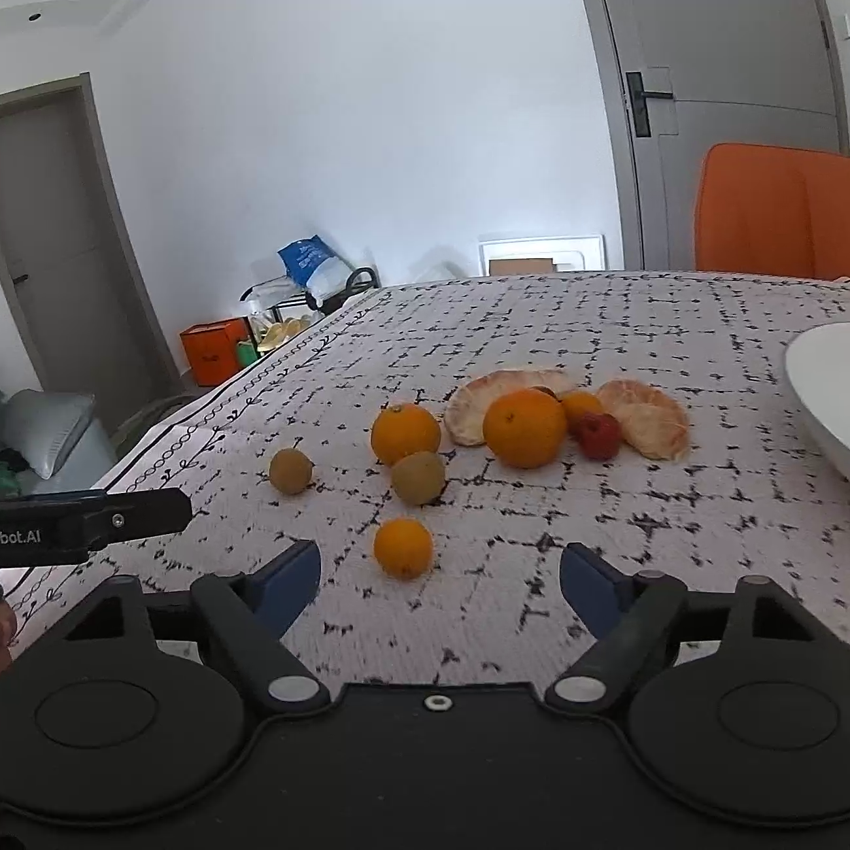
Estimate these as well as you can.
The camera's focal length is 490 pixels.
- which is narrower irl: the small orange fruit at (524, 426) or the small red fruit at (600, 438)?
= small red fruit
- Which way must the small red fruit at (600, 438) move to be centred horizontally in the photo, right or left?
= left
